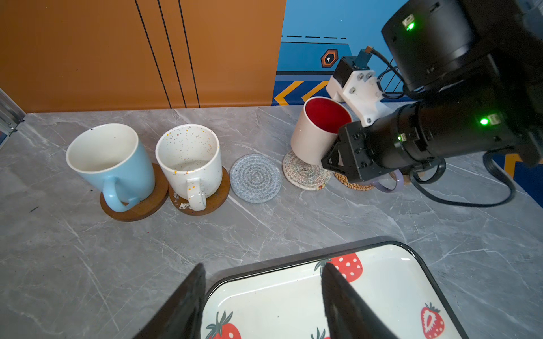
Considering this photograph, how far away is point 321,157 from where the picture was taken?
0.317m

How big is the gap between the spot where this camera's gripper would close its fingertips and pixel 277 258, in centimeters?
23.1

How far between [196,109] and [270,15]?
0.852ft

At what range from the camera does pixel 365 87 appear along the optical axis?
0.778 feet

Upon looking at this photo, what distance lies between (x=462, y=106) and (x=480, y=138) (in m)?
0.025

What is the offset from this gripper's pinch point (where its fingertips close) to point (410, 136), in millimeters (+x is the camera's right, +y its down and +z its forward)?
(137, -77, 84)

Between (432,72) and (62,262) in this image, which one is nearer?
(432,72)

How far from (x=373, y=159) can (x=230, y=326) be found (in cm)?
26.9

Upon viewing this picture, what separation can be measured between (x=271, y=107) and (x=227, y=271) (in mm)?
391

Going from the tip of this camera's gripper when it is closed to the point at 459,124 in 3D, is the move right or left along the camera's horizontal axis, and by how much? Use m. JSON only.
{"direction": "right", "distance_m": 0.150}

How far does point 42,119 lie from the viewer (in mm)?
418

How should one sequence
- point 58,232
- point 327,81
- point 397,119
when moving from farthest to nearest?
point 327,81, point 58,232, point 397,119

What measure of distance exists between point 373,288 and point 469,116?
0.263 m

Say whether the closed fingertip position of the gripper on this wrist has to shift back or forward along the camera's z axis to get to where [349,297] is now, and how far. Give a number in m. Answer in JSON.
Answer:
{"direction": "back", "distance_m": 0.025}

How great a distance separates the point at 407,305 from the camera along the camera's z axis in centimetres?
28.5

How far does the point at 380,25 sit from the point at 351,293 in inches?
22.29

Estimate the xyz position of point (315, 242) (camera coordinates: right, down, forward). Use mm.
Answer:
(87, 123, 328)

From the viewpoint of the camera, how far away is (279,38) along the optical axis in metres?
0.427

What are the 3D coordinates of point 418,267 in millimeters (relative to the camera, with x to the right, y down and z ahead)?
(250, 154, 308)

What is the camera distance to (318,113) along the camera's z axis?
356mm

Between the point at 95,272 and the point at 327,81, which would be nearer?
the point at 95,272

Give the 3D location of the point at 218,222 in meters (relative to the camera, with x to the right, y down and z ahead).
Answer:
(-0.080, 0.092, 0.330)

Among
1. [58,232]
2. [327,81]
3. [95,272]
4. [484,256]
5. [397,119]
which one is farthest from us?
[327,81]

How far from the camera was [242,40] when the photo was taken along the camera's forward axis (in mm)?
417

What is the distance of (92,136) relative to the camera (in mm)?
268

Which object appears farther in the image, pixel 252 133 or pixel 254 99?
pixel 254 99

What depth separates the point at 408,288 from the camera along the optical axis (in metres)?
0.298
